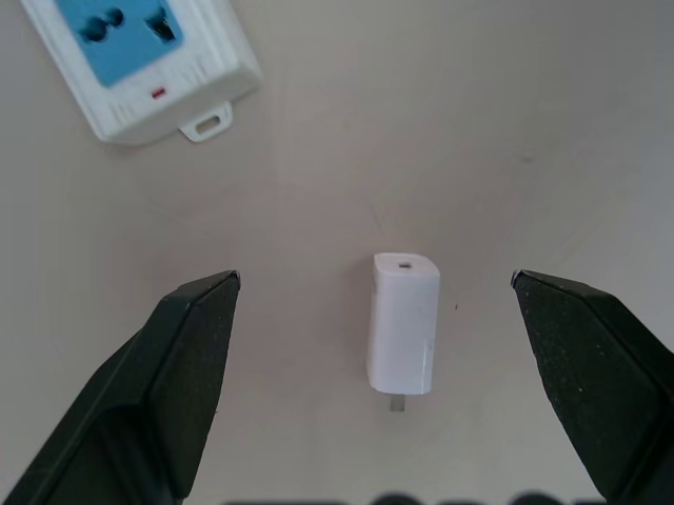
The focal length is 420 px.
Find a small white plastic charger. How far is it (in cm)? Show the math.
Pixel: (402, 321)
Edges: (370, 329), (436, 334)
Size in the image = sqrt((436 - 370)**2 + (334 - 329)**2) = 66 px
True size ~ 2.5 cm
Distance from the camera = focal length * true size / size in the image = 420 * 2.5 / 66 = 15.9 cm
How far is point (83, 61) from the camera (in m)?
0.14
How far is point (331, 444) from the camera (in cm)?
19.6
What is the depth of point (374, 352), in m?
0.16
